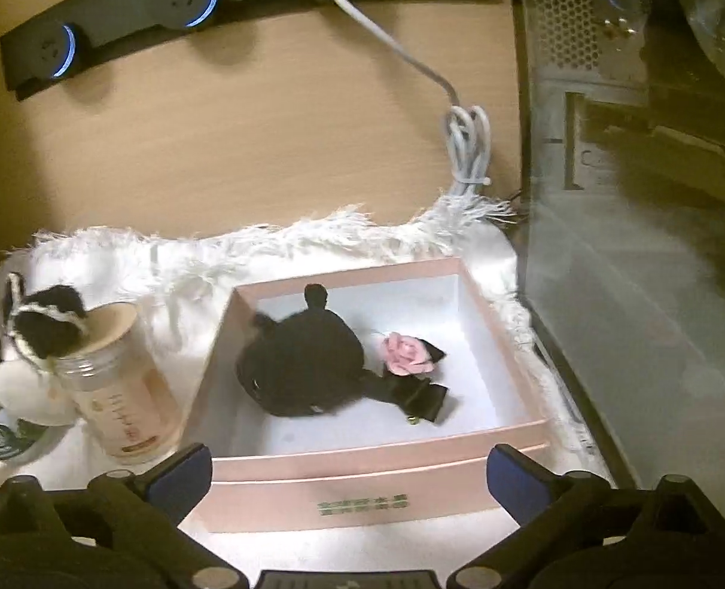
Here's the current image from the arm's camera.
From the surface at [395, 525] to the surface at [650, 361] it is 16 cm.
Checking the surface at [198, 98] against the surface at [443, 479], the one with less depth is the surface at [443, 479].
As far as I can tell, the surface at [650, 361] is 19 cm from the camera.
distance from the surface at [522, 28] to the surface at [443, 479] is roughly 31 cm
